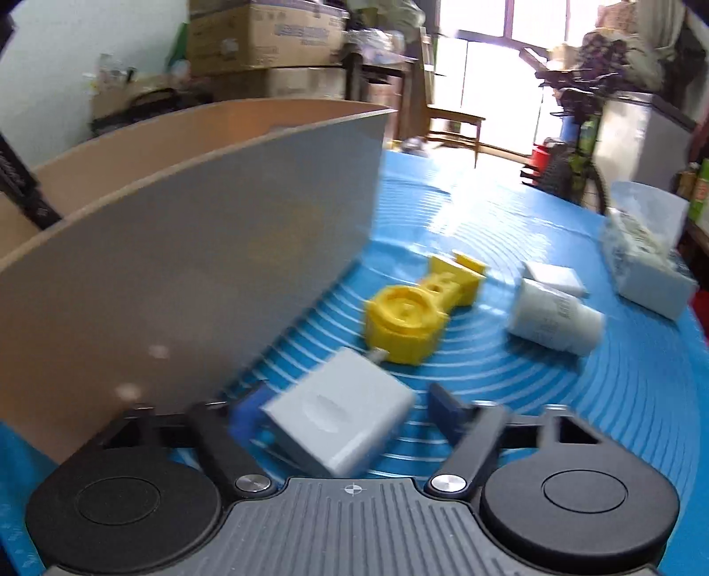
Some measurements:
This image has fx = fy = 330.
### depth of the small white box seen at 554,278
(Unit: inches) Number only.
8

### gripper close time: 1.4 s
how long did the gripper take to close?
1.4 s

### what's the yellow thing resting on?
the blue table covering

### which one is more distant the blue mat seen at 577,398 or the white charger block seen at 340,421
blue mat

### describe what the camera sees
A gripper is over a blue-covered table holding a large open box, a yellow object and several small white items, with a cluttered room and a bike behind.

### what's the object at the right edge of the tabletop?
a box of tissues

